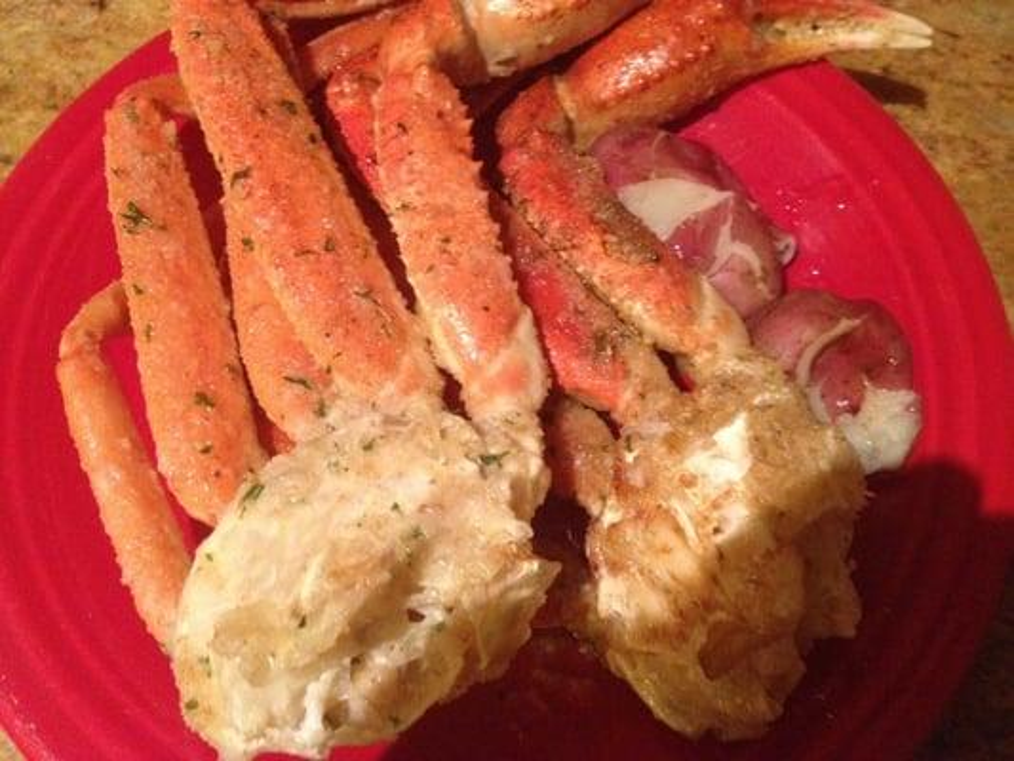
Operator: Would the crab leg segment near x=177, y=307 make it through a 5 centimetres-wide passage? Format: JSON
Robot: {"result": true}
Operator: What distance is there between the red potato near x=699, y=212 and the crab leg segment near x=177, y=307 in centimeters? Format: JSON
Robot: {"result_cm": 13.0}
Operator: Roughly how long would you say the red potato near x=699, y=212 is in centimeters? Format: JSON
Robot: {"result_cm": 5.8}
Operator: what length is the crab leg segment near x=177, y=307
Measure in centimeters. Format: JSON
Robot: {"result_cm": 9.9}
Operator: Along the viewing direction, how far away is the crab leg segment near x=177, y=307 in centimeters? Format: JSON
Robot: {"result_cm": 37.4}
